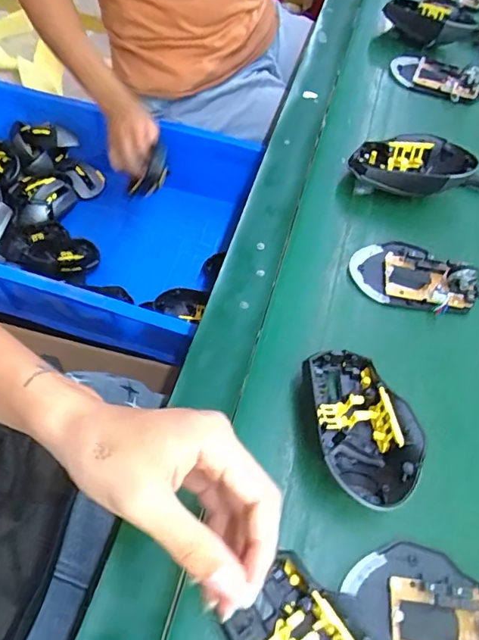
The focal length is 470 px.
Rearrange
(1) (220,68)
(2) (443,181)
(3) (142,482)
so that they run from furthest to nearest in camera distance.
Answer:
(1) (220,68) → (2) (443,181) → (3) (142,482)

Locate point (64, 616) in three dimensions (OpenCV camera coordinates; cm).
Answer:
(-14.1, 23.9, 37.5)

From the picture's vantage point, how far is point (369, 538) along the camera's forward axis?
32.3 centimetres

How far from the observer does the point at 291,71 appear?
859 millimetres

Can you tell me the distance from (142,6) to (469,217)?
1.973 ft

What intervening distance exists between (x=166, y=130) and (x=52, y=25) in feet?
0.784

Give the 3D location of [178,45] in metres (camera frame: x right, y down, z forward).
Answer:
(-0.103, -0.459, 0.782)

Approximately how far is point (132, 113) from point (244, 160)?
209 millimetres

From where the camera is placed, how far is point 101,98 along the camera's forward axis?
2.336ft

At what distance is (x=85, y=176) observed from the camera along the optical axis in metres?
0.889

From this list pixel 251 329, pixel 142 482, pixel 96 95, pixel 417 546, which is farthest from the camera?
pixel 96 95

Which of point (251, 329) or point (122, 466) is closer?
point (122, 466)

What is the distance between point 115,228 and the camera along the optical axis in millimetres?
892

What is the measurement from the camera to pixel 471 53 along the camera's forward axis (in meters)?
0.651

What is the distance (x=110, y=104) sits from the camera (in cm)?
71.1

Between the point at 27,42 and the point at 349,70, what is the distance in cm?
152.6

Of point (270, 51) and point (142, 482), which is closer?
point (142, 482)

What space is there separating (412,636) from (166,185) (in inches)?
32.24

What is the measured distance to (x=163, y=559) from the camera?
29.8 centimetres

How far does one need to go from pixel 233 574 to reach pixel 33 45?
195.3 centimetres

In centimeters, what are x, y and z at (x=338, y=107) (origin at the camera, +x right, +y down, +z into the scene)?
(12.1, -25.9, 57.9)

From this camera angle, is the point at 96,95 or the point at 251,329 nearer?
the point at 251,329

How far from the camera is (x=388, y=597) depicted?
0.306 m
